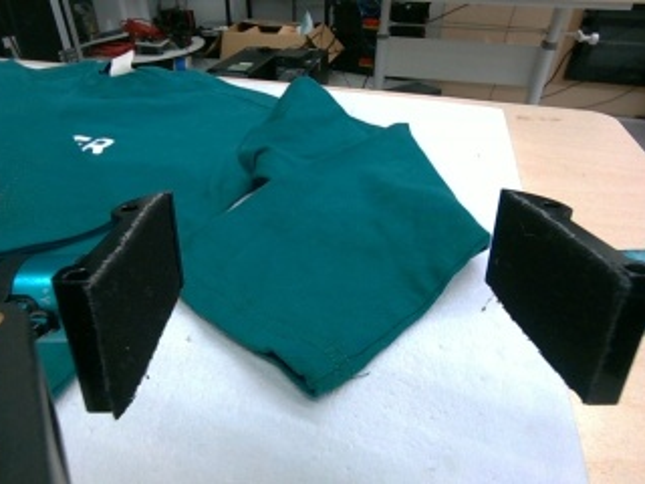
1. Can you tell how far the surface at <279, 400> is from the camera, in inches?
5.8 in
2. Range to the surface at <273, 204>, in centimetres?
22.6 cm
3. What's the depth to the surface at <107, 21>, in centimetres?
207.5 cm
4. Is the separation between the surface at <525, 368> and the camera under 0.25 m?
yep
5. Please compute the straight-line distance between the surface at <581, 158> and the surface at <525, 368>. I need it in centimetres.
25.8 cm
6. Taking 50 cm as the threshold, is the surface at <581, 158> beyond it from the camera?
nope
